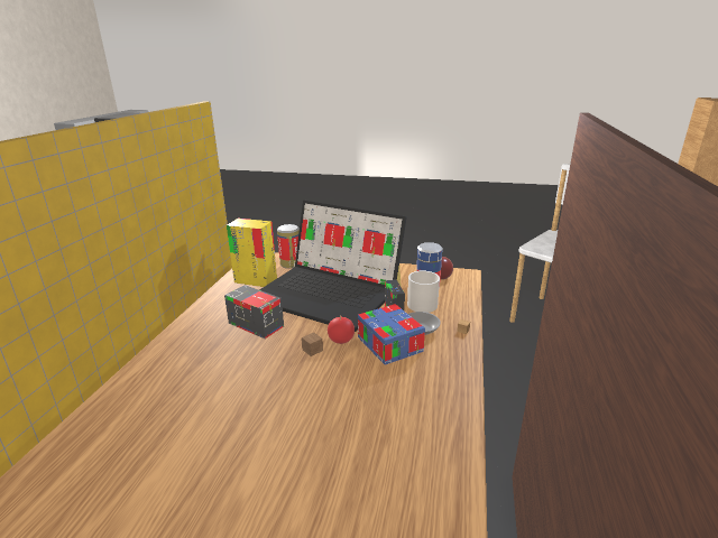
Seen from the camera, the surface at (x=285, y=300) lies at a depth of 1.20 metres.
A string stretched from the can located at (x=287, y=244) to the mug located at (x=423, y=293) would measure 0.45 metres.
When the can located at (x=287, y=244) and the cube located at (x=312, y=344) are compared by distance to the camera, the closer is the cube.
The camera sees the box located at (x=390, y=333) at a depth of 0.97 metres.
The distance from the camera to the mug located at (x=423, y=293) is 1.14 metres.
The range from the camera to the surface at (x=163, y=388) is 0.91 metres.
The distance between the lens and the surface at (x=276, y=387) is 0.91 metres.
